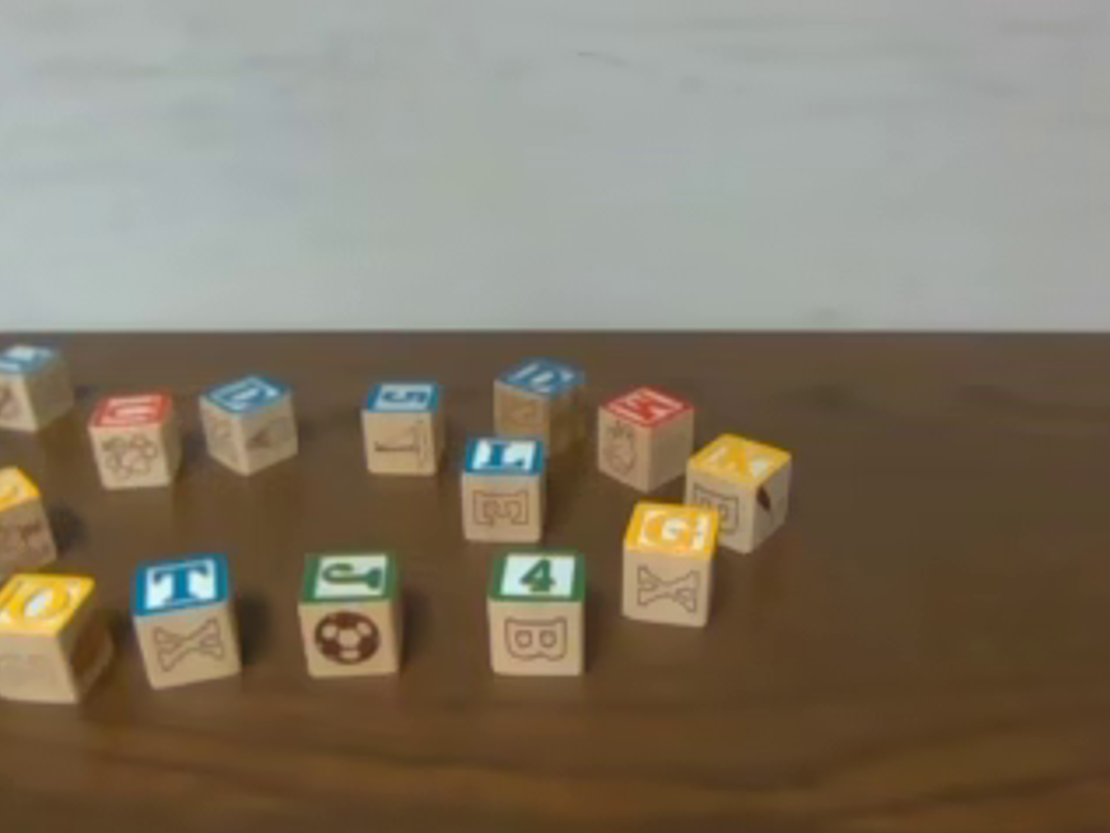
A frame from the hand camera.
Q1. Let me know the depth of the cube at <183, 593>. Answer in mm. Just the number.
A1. 370

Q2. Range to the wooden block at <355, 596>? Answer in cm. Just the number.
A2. 36.7

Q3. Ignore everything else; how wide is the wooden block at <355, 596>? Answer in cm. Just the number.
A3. 3.2

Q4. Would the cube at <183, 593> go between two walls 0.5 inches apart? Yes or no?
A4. No

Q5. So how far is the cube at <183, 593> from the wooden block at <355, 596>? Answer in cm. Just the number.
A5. 5.6

